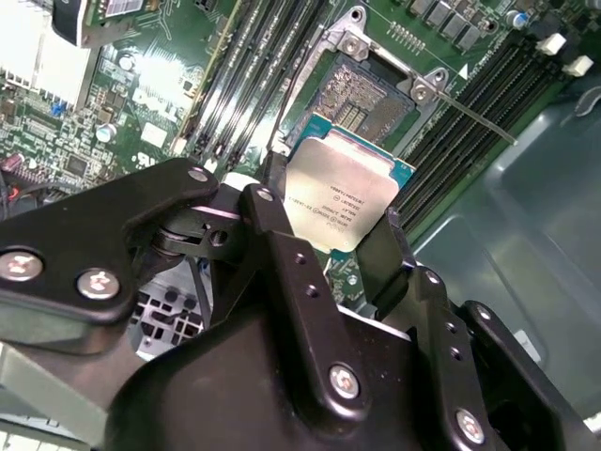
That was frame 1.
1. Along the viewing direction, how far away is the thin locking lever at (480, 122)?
21.3 cm
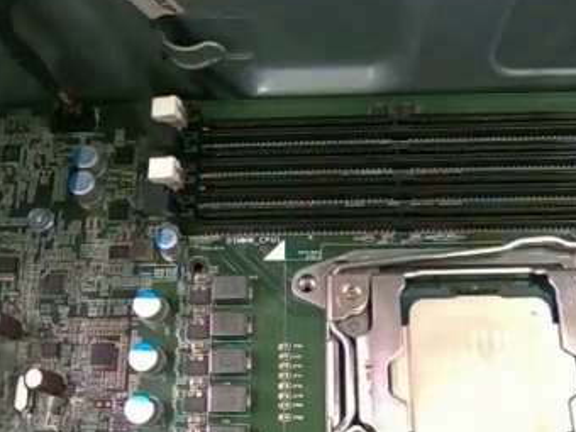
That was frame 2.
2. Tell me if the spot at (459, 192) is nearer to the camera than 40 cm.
yes
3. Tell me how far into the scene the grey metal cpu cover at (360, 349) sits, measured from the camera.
18.0 cm
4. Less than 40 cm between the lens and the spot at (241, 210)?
yes
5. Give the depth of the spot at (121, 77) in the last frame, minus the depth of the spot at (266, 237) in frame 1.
12.0 cm
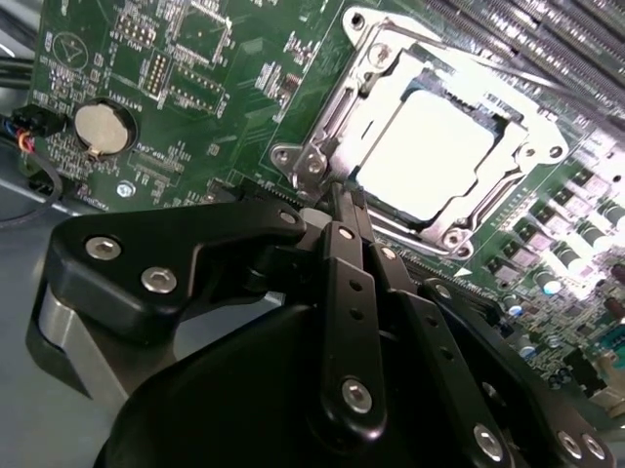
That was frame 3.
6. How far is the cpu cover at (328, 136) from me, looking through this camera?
14.6 cm
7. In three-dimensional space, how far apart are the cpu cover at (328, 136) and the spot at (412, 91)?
3.4 cm
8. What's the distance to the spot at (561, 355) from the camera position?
21.5 cm
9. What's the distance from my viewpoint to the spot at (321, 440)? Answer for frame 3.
6.0 cm
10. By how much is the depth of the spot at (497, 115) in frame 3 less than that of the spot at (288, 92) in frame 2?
7.7 cm
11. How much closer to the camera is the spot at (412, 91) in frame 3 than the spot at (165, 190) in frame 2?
5.2 cm
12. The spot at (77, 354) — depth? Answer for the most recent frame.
7.0 cm
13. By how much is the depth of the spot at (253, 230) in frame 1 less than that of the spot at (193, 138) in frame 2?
10.2 cm
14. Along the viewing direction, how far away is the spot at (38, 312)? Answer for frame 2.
19.4 cm
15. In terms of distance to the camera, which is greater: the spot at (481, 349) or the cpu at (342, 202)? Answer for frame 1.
the cpu at (342, 202)
